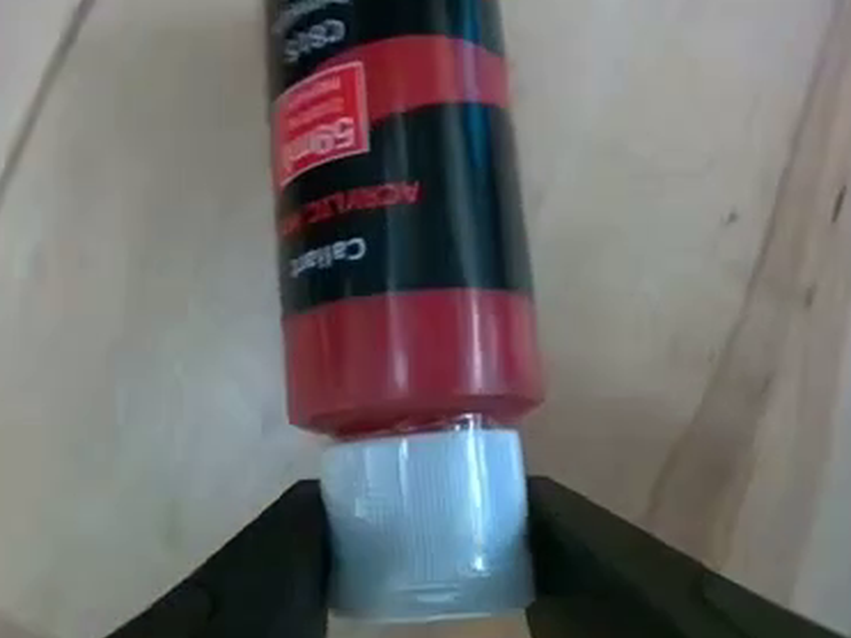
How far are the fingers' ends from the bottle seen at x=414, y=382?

About 3 cm.

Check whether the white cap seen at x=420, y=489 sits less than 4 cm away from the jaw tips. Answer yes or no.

Yes.

